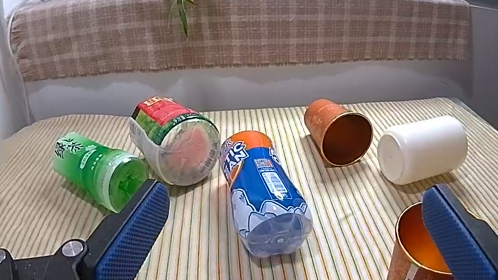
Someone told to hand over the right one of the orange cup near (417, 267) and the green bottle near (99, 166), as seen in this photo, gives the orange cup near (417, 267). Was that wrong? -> no
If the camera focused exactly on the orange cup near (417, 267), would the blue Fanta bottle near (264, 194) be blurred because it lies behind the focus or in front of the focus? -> behind the focus
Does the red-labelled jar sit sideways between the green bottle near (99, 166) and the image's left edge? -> no
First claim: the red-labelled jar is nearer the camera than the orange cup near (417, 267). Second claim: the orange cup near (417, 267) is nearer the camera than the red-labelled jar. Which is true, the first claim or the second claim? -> the second claim
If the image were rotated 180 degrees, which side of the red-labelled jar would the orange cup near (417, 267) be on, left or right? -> left
